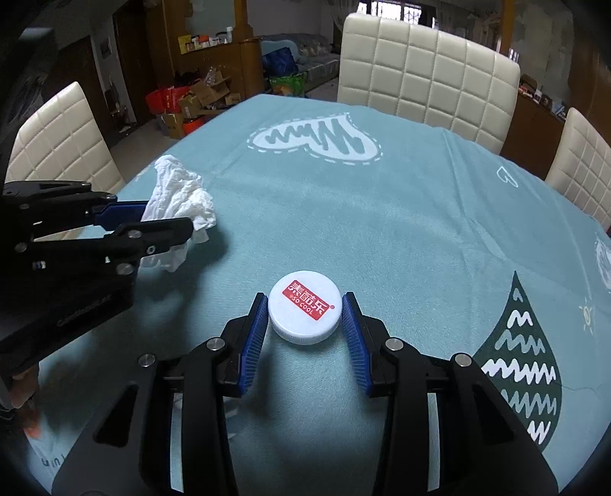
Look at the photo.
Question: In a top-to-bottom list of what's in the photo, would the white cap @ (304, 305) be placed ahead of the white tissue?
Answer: no

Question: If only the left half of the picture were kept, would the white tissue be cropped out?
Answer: no

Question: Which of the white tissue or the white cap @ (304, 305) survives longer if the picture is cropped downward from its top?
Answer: the white cap

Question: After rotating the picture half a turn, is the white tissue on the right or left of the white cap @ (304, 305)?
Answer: right

